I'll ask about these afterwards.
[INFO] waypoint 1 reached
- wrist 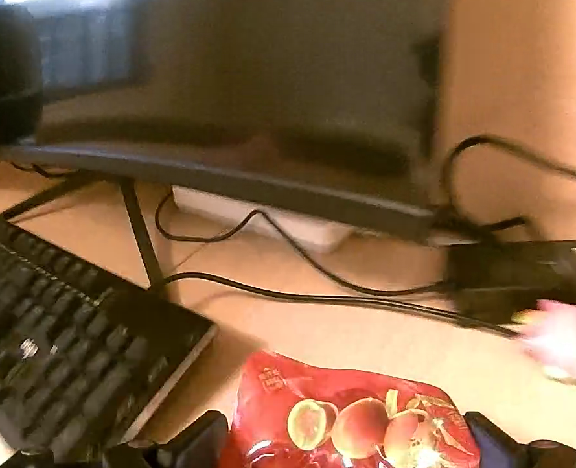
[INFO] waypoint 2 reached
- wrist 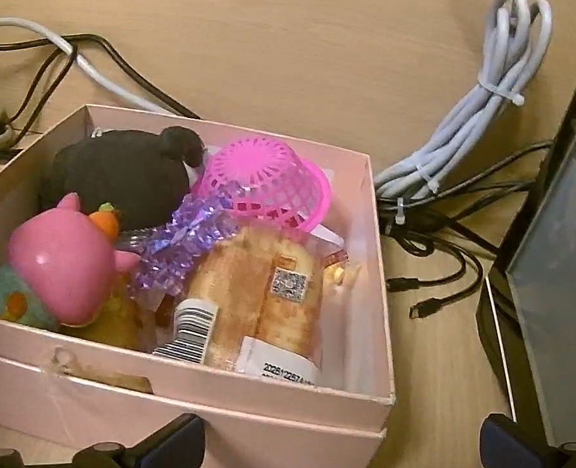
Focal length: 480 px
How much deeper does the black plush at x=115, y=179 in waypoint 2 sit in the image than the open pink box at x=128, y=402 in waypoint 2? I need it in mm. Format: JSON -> {"value_mm": 93}
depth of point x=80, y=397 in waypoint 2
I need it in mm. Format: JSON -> {"value_mm": 149}
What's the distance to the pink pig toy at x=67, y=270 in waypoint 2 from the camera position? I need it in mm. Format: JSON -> {"value_mm": 165}
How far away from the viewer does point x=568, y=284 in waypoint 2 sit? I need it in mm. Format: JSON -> {"value_mm": 198}
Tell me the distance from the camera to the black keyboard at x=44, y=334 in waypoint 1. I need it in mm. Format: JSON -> {"value_mm": 280}
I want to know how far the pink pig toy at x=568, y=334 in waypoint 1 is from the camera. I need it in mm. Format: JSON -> {"value_mm": 236}
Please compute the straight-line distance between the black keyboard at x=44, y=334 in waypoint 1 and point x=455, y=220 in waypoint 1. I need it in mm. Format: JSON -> {"value_mm": 301}
